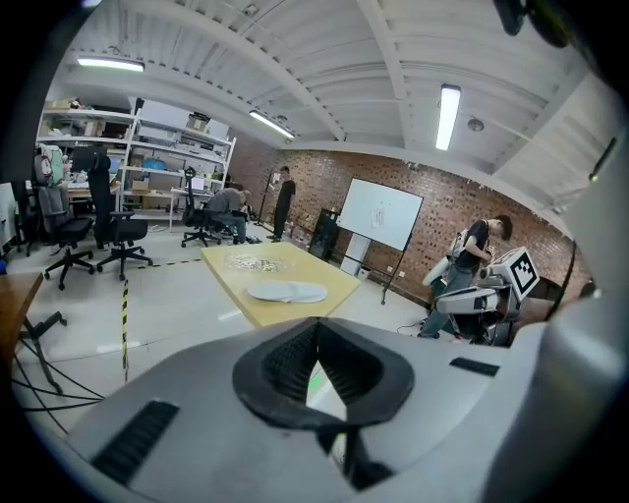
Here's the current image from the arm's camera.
### Is the slippers near column 287, row 292 nearer to the camera than the bag near column 250, row 261, or the other way round?
1) the slippers
2) the bag
1

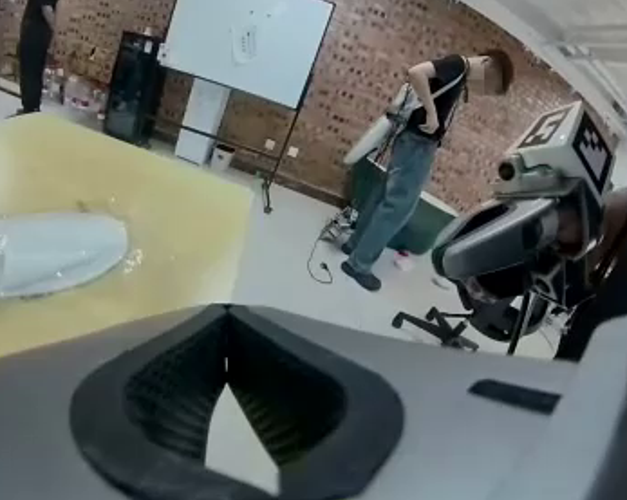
### Is the spot at column 356, row 284 nearer to the camera than the spot at column 87, row 208, or the other way round?
1) the spot at column 356, row 284
2) the spot at column 87, row 208
2

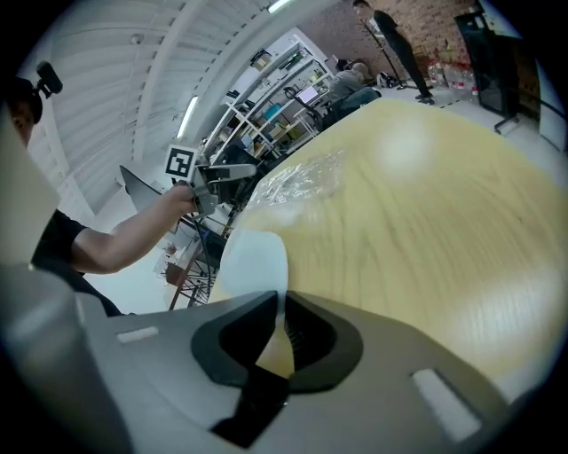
### Is the spot at column 289, row 149 nearer to the camera than the spot at column 275, row 104, or the other way round?
1) the spot at column 289, row 149
2) the spot at column 275, row 104
2

